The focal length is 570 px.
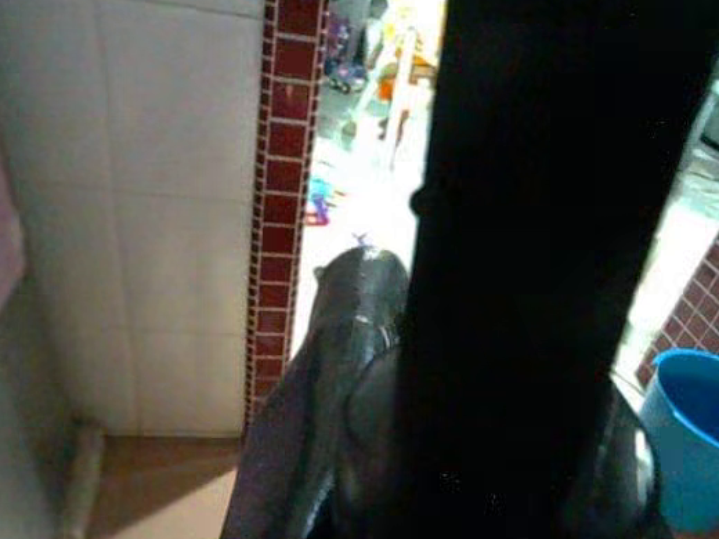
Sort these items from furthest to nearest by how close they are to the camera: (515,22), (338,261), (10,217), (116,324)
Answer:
(116,324)
(10,217)
(338,261)
(515,22)

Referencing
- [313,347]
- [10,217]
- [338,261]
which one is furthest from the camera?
[10,217]

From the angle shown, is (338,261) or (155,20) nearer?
(338,261)

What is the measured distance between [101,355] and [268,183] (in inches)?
15.40

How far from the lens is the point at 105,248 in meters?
0.768

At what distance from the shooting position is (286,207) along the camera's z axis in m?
0.751

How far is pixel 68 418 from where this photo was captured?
851 millimetres

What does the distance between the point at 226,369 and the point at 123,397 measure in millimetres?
174

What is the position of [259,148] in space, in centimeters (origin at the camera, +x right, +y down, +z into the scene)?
(-12.4, -15.0, 70.6)

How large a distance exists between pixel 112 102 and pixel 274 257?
0.276 metres

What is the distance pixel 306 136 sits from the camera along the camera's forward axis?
701 mm

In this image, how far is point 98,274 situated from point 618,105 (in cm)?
83.8

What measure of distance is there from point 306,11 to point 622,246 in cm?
64.6

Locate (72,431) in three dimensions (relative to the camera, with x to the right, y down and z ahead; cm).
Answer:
(-43.5, 24.7, 86.8)

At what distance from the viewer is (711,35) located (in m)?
0.039

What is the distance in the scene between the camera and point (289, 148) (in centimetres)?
70.7

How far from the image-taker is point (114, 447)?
0.939m

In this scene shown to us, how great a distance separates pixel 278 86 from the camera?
0.665 m

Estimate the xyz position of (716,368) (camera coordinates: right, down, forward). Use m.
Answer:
(0.645, 0.179, 0.991)

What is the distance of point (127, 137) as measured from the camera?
0.686m

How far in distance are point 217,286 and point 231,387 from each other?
0.646 feet

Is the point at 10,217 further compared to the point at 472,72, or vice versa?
the point at 10,217

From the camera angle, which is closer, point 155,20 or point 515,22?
point 515,22
